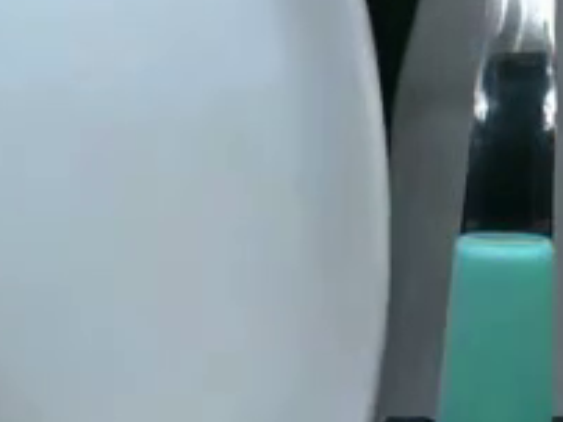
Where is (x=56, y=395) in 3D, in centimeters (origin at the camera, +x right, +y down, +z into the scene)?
(-3.8, 3.2, 16.0)

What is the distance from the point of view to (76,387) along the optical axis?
6.25 inches

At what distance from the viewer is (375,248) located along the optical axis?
0.420ft

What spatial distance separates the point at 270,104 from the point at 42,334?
0.192 ft

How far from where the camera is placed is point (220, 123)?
139mm

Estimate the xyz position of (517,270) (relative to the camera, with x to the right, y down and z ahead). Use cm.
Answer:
(2.5, 0.6, 9.2)

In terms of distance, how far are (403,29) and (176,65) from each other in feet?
0.116

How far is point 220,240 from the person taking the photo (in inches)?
5.60

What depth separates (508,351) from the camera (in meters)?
0.092

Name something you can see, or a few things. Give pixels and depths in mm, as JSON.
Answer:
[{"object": "teal-handled spoon", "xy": [500, 234], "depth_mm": 95}]

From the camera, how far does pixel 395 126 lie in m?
0.126

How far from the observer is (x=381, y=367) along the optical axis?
0.427 feet

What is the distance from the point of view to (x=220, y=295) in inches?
5.67
